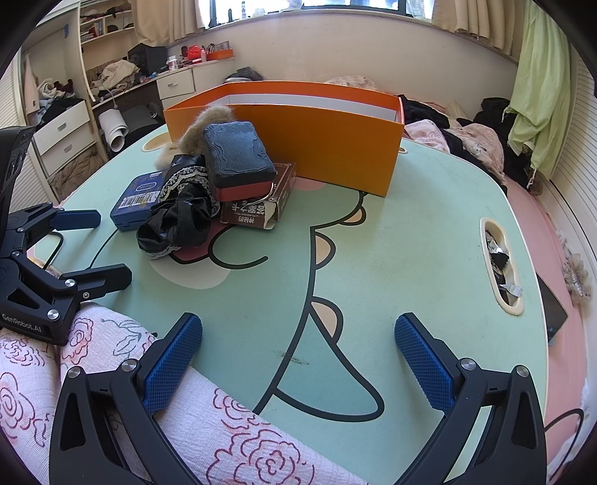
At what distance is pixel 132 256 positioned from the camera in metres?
0.143

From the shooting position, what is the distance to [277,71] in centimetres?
115.4

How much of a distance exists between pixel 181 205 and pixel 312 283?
0.293ft

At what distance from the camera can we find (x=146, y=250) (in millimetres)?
129

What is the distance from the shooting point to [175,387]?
73mm

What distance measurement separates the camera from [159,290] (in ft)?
0.412

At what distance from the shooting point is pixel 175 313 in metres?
0.116

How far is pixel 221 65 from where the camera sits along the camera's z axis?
42.46 inches

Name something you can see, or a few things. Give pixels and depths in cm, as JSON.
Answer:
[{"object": "black textured case", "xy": [236, 159], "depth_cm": 12.7}, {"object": "brown carton", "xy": [258, 208], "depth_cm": 14.7}]

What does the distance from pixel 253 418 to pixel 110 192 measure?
0.284m

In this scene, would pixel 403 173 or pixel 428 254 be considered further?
pixel 403 173

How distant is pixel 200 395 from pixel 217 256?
0.089m

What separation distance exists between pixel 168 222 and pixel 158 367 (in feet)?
0.293

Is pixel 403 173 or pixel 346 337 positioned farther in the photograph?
pixel 403 173

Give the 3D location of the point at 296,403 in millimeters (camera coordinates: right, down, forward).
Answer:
(0, 70, 88)

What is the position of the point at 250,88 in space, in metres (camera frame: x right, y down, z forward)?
(-0.063, -0.220, 0.253)

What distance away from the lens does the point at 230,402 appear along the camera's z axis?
0.260 feet

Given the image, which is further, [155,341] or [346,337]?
[346,337]
